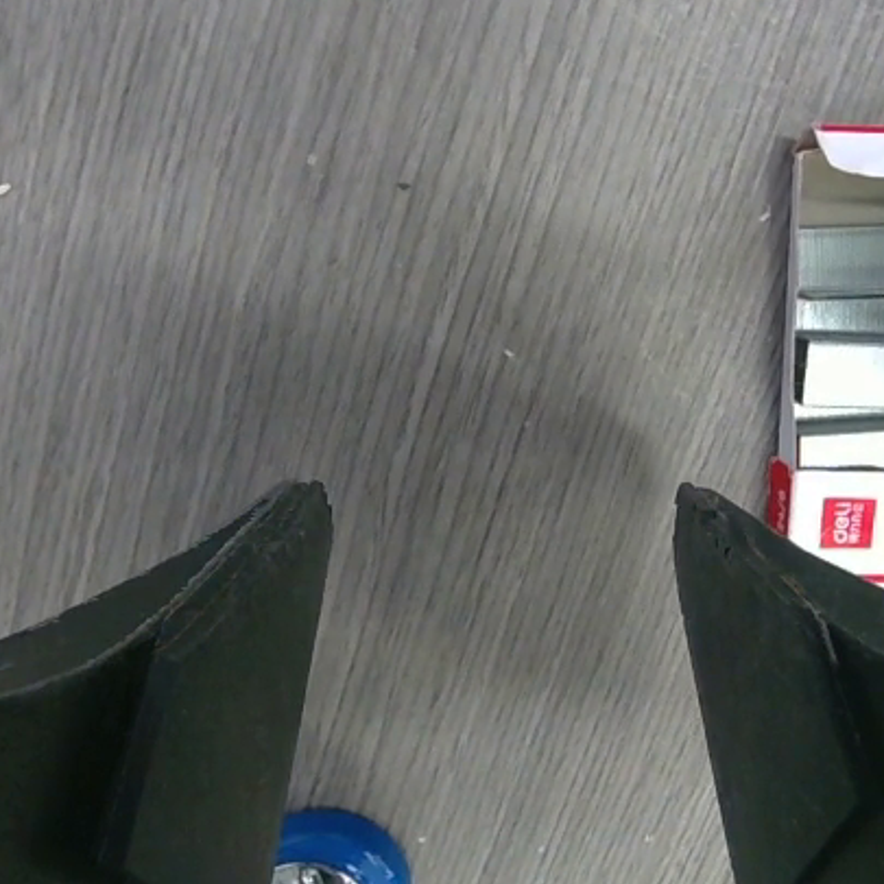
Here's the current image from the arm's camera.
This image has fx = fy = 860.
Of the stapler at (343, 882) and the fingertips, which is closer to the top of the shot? The fingertips
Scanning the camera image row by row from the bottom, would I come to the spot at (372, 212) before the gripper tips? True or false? False
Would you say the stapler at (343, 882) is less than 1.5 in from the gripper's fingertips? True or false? False
